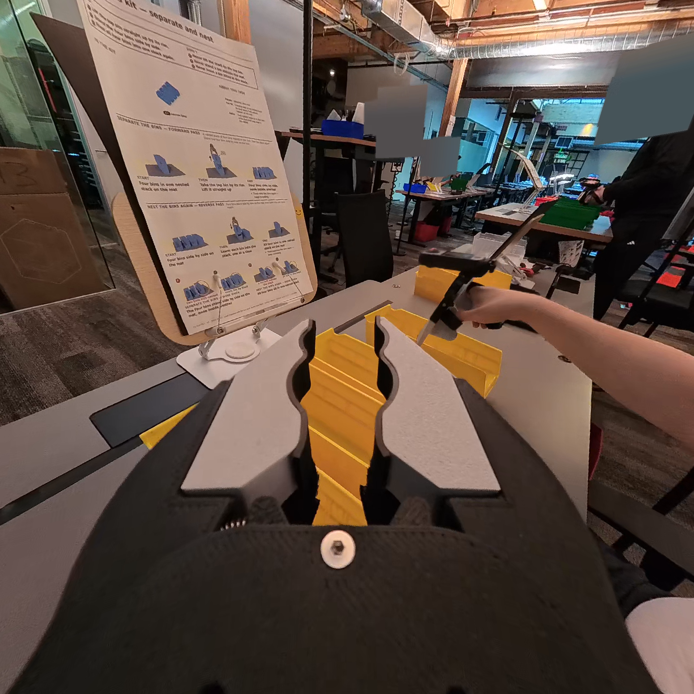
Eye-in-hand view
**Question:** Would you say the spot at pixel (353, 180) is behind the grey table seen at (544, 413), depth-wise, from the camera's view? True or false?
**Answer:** true

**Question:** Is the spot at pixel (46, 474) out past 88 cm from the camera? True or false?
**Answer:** false

